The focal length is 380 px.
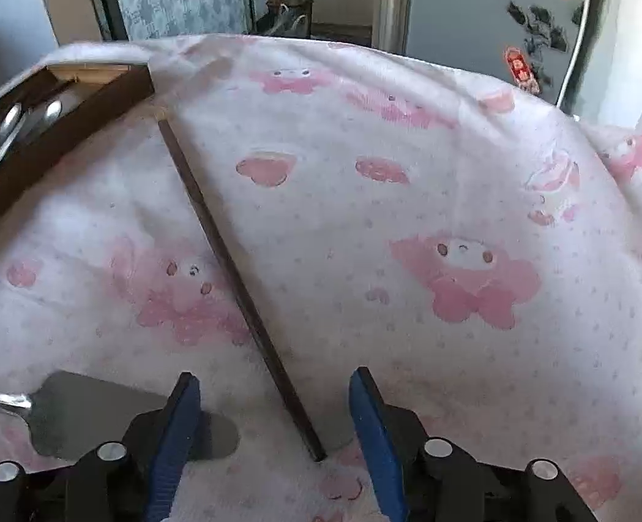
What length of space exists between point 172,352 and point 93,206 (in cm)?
10.8

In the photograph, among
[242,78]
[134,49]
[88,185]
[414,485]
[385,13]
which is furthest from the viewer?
[385,13]

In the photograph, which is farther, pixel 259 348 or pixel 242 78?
pixel 242 78

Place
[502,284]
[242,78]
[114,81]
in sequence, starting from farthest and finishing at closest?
1. [242,78]
2. [114,81]
3. [502,284]

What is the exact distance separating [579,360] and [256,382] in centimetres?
13.6

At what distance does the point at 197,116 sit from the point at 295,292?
0.157 metres

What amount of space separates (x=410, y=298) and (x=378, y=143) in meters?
0.108

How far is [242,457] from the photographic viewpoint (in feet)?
0.363

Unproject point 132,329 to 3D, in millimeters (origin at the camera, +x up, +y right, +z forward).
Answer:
(-28, -76, 138)

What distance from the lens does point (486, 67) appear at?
2.157 ft

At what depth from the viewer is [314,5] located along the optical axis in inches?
67.11

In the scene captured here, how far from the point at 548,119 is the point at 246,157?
20.0 cm

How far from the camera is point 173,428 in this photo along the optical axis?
0.085m

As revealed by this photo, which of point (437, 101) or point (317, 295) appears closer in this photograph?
point (317, 295)

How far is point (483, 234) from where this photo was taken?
0.572 feet

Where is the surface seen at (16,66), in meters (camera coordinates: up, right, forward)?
(0.489, -0.704, 0.585)

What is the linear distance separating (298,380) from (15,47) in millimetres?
964

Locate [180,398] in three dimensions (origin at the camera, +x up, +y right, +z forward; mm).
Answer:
(-39, -39, 95)

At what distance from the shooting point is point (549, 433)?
0.114 meters

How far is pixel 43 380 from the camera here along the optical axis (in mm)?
119

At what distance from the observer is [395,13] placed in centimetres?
62.7

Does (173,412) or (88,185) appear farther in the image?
(88,185)

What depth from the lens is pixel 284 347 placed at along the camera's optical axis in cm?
13.6
